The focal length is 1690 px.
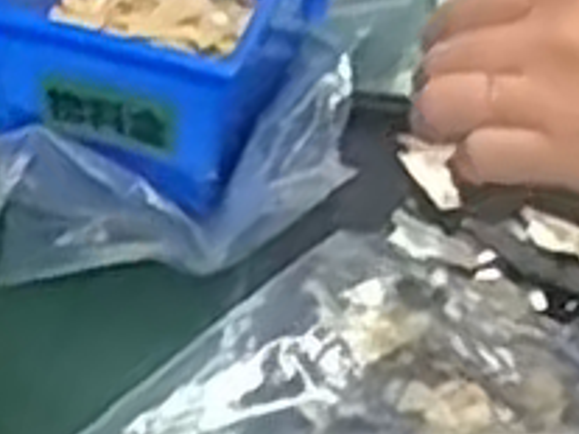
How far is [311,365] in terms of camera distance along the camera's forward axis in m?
0.532

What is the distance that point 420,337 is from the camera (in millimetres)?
551

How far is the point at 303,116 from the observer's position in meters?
0.618

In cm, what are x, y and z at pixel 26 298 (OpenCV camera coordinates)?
(-9.2, 2.8, 58.9)

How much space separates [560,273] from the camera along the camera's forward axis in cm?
60.1

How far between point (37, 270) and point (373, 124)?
0.141 metres

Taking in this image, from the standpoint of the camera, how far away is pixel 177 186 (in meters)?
0.612

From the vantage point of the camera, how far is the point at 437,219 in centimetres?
62.1

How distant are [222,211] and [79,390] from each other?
0.089m

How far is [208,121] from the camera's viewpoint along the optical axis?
1.952ft

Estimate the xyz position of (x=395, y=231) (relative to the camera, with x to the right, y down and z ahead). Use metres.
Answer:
(0.037, 0.005, 0.611)

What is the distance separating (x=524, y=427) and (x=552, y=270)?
0.278 ft

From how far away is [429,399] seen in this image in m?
0.539

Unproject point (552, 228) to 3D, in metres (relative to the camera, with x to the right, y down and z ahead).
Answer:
(0.092, 0.004, 0.613)

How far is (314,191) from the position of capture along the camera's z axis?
0.579m
